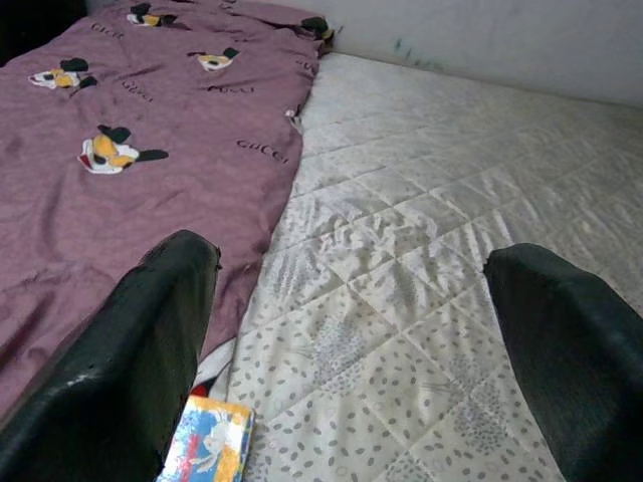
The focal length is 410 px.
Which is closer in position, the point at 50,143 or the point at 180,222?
the point at 180,222

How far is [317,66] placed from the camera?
1.09 m

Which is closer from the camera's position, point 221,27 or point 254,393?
point 254,393

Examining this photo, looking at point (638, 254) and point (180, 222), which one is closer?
point (180, 222)

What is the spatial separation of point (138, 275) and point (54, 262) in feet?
1.55

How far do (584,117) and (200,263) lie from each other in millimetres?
1389

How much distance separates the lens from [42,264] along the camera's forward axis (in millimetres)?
457

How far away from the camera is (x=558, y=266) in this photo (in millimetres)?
80

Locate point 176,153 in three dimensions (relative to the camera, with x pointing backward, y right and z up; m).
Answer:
(-0.671, -0.237, 0.140)

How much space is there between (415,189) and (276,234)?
0.958 feet

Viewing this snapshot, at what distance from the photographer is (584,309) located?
67 mm

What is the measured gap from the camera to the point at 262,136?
748mm

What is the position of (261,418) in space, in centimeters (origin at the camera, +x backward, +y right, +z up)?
(-39.1, -5.6, -17.2)

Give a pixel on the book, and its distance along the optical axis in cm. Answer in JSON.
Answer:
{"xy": [206, 443], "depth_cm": 34.2}

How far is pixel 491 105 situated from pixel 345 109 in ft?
1.51

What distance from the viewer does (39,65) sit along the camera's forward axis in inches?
32.91

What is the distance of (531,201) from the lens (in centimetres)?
77.4

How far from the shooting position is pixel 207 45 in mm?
1027
